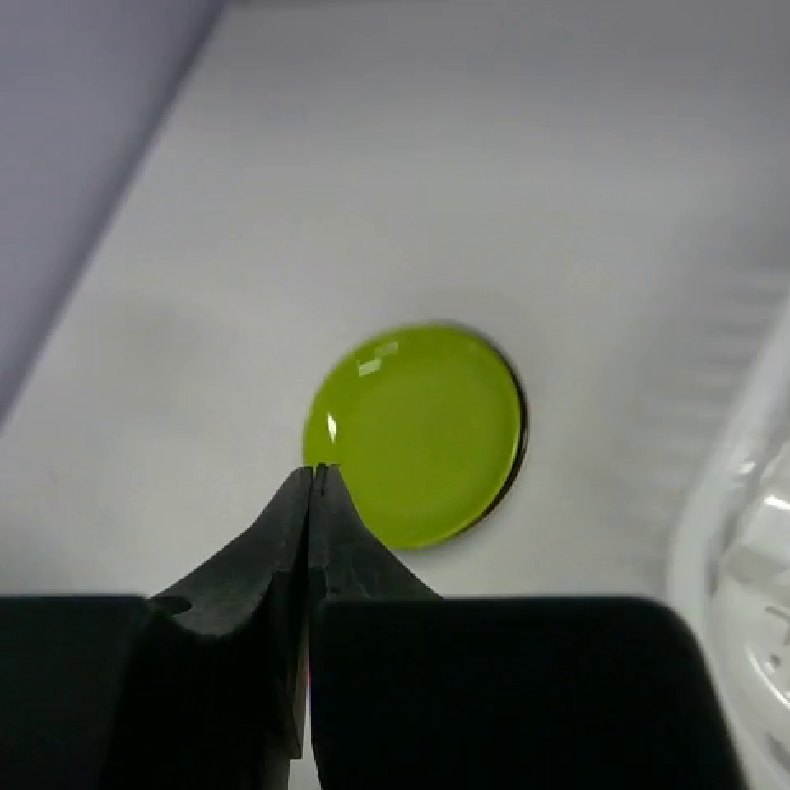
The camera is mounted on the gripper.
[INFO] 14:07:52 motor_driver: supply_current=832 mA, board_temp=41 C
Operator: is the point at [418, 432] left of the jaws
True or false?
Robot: False
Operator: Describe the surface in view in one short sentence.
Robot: It is a plain, smooth, whitish surface.
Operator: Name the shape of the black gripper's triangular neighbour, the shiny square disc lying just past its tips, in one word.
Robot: Round
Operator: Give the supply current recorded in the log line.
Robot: 832 mA
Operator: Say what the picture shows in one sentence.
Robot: A dark gripper with closed, pointed tips is next to a shiny green disc on a pale surface, with part of a clear, transparent object at the right edge.
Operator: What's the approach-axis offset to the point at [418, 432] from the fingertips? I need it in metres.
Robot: 0.191
